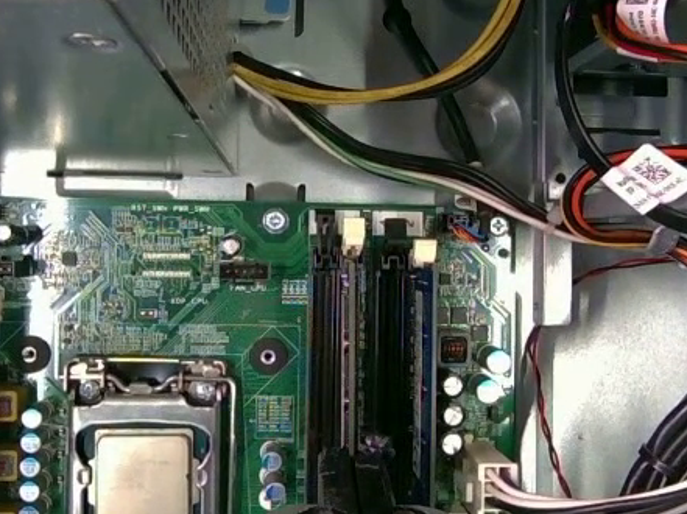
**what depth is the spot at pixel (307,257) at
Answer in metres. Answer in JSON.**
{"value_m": 0.199}

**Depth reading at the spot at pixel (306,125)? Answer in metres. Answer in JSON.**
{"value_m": 0.189}

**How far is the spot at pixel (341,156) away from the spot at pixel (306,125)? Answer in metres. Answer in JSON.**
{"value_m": 0.015}

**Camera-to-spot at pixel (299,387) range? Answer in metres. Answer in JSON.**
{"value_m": 0.199}

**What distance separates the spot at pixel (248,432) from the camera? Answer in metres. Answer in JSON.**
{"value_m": 0.198}

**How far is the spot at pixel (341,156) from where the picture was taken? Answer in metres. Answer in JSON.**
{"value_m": 0.194}

